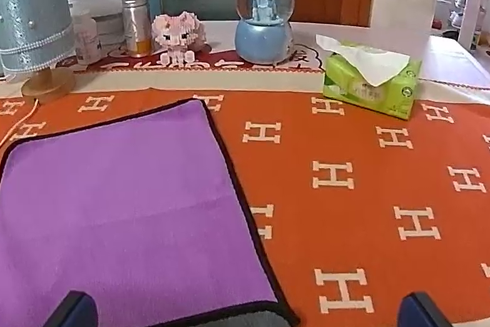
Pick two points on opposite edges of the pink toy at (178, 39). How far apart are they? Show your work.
Real size ≈ 8.8 cm
Edge pixels: (154, 43), (204, 35)
Apparent size = √((204 − 154)² + (43 − 35)²) = 51 px
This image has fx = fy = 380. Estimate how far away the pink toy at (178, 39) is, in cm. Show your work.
Distance from the camera = focal length × real size ÷ apparent size = 380 × 8.8 ÷ 51 = 65.6 cm
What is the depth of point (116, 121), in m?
0.49
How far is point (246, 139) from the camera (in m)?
0.48
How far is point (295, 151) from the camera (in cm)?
45.9
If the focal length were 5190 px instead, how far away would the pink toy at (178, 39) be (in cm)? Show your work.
Distance from the camera = focal length × real size ÷ apparent size = 5190 × 8.8 ÷ 51 = 895.5 cm
